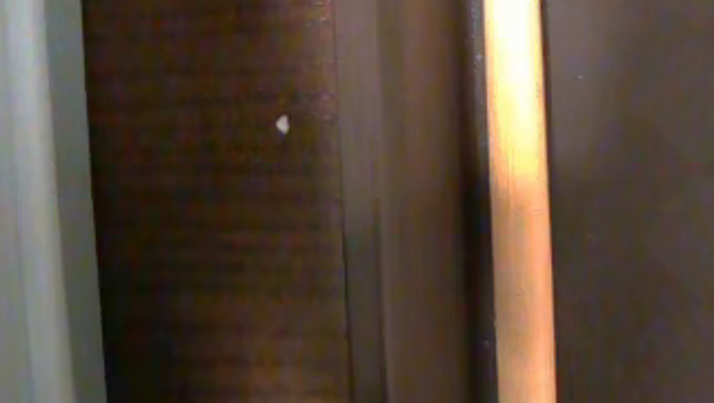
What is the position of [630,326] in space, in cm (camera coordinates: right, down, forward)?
(3.5, 1.6, 8.8)

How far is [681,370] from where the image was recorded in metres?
0.09

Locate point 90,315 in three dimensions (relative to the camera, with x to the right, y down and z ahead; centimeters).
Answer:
(-3.7, 1.6, 10.6)

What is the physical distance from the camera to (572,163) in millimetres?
89

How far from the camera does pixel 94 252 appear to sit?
0.353ft

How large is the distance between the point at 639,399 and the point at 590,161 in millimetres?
31

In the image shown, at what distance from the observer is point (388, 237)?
8.8 cm

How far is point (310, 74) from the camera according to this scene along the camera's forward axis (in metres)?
0.10

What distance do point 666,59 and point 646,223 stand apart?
2.1cm

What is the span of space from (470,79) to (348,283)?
3.0cm

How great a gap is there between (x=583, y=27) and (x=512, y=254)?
0.03 metres

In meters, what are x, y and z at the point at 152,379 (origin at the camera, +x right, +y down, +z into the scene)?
(-0.029, 0.026, 0.106)

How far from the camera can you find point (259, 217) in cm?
10.1

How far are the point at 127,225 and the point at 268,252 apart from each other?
22mm

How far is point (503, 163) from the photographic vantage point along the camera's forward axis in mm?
90

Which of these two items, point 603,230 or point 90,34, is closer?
point 603,230

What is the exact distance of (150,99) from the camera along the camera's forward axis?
10.7 centimetres

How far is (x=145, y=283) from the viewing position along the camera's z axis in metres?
0.11

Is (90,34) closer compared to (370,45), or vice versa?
(370,45)

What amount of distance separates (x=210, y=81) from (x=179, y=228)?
0.02 meters
